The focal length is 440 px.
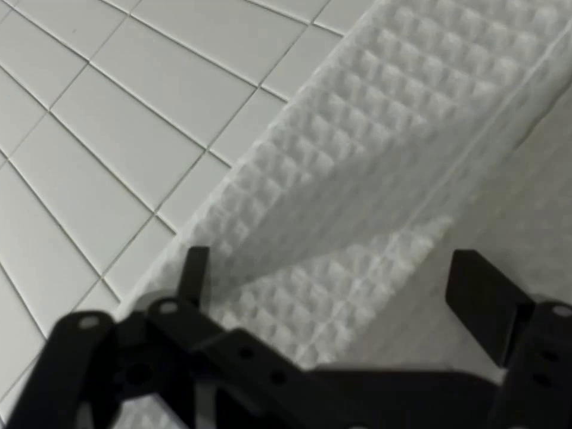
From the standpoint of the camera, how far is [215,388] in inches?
3.58

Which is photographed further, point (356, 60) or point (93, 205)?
point (93, 205)

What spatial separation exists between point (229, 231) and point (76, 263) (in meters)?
0.310

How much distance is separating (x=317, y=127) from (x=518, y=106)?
0.068 m

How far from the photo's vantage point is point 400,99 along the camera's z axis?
160 millimetres

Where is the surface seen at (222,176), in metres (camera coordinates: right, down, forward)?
(-0.056, -0.034, 0.382)

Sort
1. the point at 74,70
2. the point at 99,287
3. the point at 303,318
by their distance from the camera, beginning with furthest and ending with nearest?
the point at 74,70 → the point at 99,287 → the point at 303,318

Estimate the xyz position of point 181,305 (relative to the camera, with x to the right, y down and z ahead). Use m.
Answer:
(-0.027, 0.024, 0.112)

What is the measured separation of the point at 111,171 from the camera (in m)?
0.428

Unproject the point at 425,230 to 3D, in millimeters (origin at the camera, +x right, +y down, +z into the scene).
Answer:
(47, 5, 154)

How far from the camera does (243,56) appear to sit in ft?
1.375

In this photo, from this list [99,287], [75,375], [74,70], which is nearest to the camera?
[75,375]

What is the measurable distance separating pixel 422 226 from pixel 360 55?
66mm

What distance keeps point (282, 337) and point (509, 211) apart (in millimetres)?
95

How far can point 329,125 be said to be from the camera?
0.161 meters

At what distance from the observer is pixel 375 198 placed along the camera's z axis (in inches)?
6.33

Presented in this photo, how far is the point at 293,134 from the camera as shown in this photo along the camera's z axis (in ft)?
0.532

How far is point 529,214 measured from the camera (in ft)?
0.547

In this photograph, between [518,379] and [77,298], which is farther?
[77,298]

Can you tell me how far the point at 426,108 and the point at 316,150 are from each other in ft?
0.133

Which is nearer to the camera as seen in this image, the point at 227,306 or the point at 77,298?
the point at 227,306

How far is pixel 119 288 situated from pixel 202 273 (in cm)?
27.7

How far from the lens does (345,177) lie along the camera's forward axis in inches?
6.25
